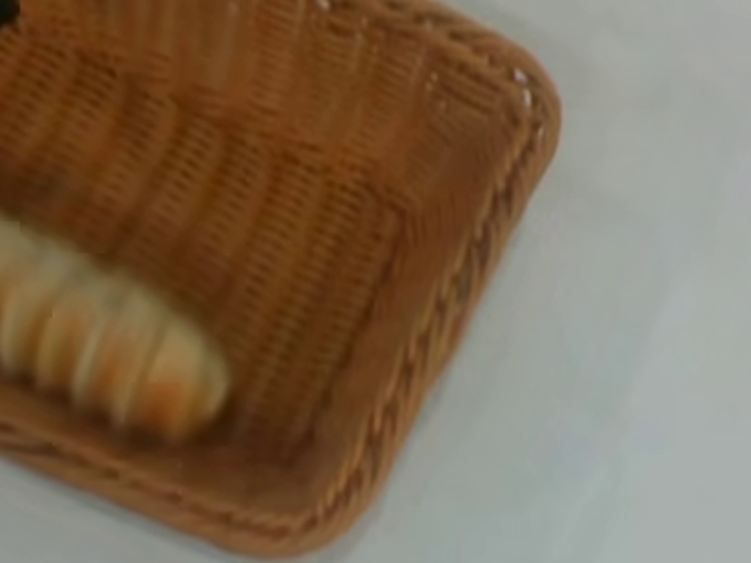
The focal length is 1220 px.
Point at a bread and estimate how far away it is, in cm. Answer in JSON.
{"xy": [69, 324], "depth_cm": 42.9}
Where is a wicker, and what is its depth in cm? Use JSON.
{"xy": [230, 109], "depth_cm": 49.0}
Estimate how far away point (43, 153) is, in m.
0.495
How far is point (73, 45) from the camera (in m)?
0.504
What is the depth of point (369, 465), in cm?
37.6
